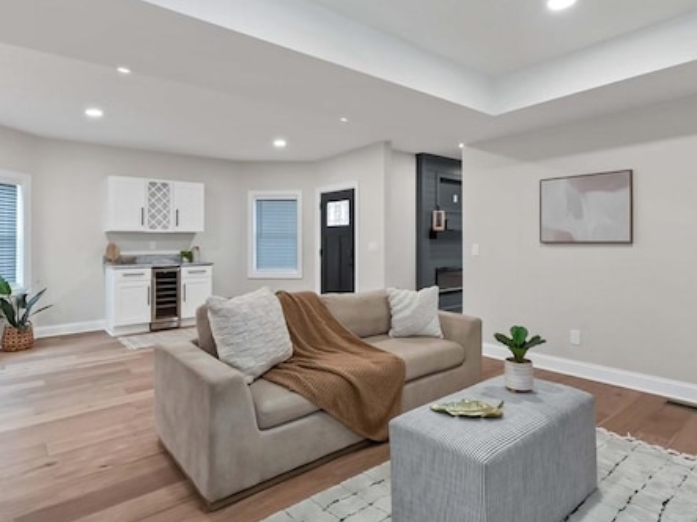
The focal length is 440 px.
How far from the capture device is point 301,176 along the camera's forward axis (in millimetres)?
7015

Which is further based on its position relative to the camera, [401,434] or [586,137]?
[586,137]

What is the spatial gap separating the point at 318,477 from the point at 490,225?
3.14 metres

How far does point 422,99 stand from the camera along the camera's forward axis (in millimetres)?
3276

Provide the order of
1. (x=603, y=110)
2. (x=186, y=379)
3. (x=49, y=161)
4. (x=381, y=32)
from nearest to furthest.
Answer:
1. (x=186, y=379)
2. (x=381, y=32)
3. (x=603, y=110)
4. (x=49, y=161)

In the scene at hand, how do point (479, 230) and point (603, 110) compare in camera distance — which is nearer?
point (603, 110)

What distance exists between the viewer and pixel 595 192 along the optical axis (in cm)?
375

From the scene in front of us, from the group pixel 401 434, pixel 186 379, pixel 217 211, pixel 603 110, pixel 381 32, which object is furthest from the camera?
pixel 217 211

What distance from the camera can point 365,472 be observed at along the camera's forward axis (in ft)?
7.76

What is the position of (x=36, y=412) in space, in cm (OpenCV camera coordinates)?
(-219, 106, 319)

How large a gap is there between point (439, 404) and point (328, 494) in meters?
0.70

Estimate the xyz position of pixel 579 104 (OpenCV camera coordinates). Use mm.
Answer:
(1830, -1243, 3408)

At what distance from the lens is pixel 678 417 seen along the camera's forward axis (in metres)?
3.04

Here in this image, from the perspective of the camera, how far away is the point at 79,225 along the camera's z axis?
229 inches

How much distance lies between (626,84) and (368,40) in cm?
181

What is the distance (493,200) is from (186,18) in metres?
3.40

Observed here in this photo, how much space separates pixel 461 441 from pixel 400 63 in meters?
2.41

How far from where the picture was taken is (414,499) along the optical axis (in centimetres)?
181

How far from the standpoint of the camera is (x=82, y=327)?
5874 mm

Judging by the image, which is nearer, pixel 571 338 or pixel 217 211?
pixel 571 338

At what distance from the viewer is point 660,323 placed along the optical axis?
3466 mm

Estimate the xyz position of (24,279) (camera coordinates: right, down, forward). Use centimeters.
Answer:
(-389, 20, 537)

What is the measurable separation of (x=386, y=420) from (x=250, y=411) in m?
0.91
